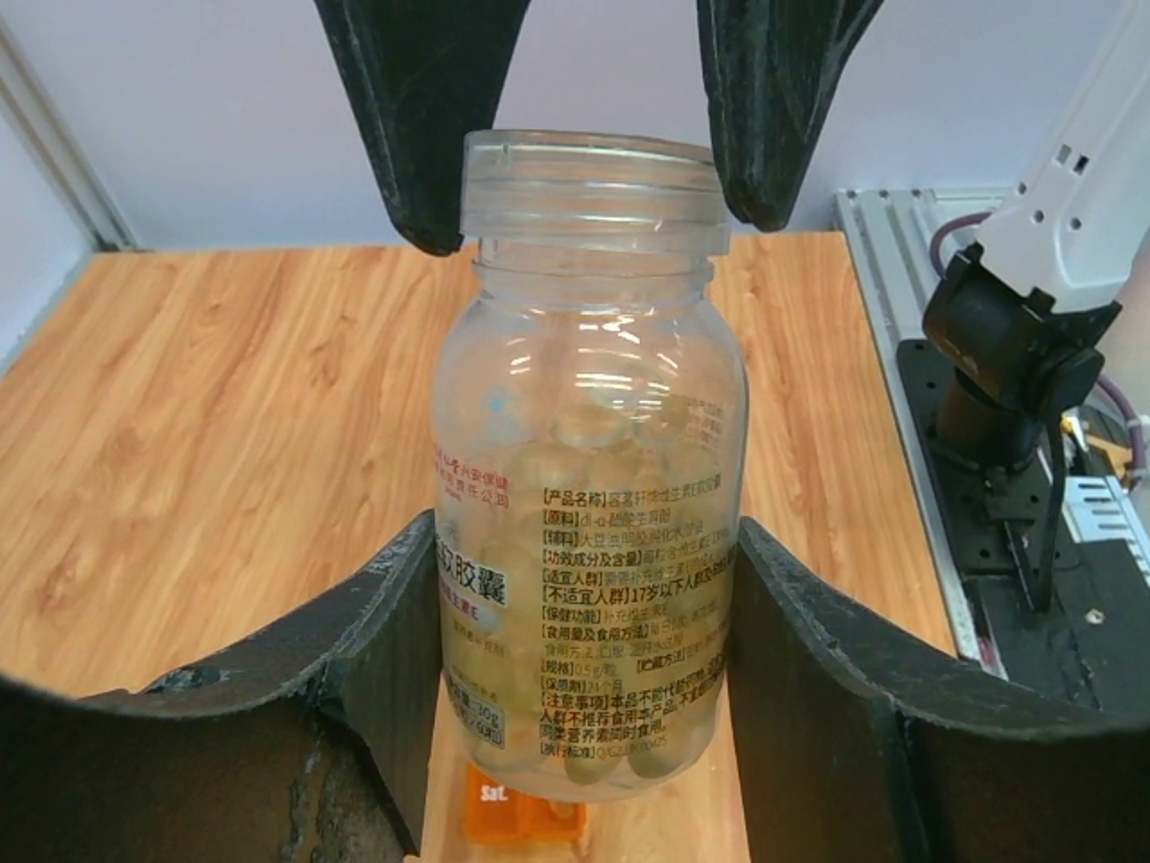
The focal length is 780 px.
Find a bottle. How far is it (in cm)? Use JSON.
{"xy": [584, 468], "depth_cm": 10.3}
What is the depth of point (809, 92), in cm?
9.6
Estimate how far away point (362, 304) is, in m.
0.666
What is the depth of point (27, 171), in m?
0.699
